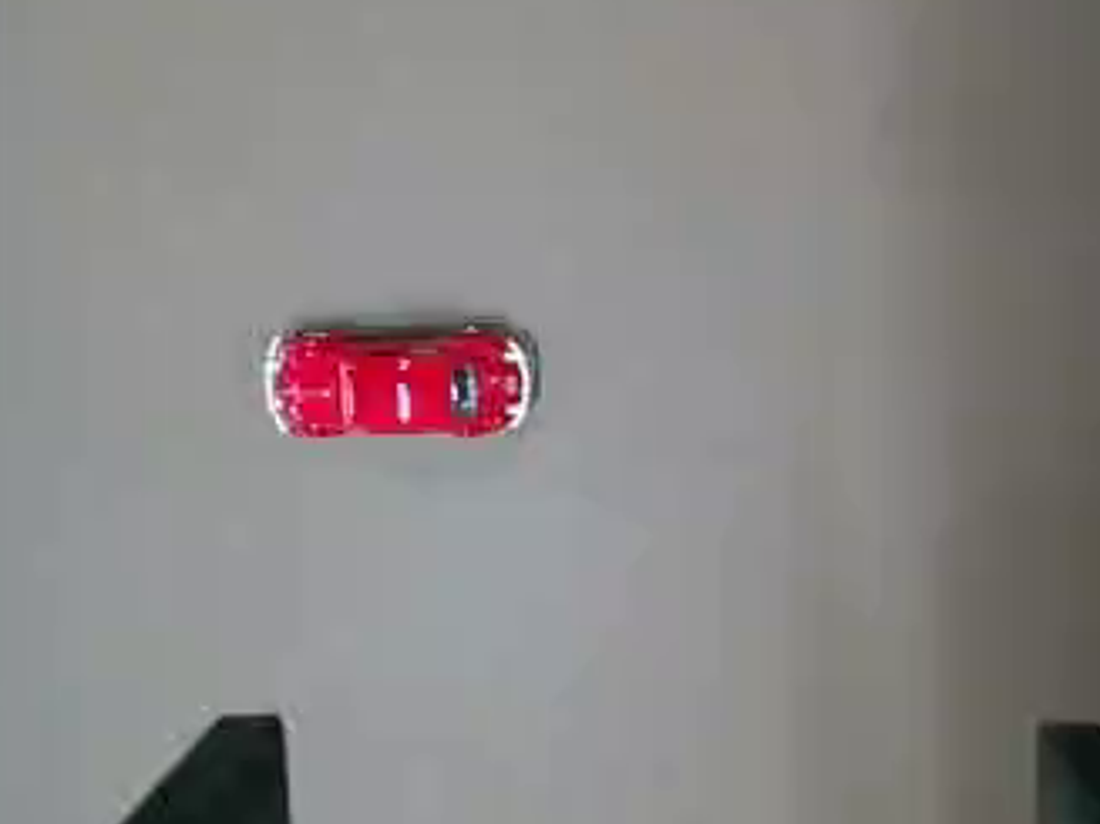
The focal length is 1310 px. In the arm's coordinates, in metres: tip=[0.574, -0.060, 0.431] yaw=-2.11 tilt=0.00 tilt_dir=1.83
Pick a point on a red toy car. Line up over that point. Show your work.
Red toy car: pixel (334, 385)
Where the gripper would land: (738, 312)
Offset right in the image: about -0.174 m
Offset up in the image: about -0.028 m
Image right, in the arm's axes = (cos(yaw), sin(yaw)) = (cos(-2.11), sin(-2.11)) = (-0.513, -0.858)
Image up, in the arm's axes = (-sin(yaw), cos(yaw)) = (0.858, -0.513)
Move = offset right * image right + offset up * image up = -0.174 * (-0.513, -0.858) + (-0.028) * (0.858, -0.513) = (0.065, 0.164) m
Target = tip + move = (0.574, -0.060) + (0.065, 0.164) = (0.639, 0.104) m
Distance to move = sqrt(0.065^2 + 0.164^2) = 0.176 m
Lined up before moving (within 0.02 m)? 0.176 >= 0.02, so no
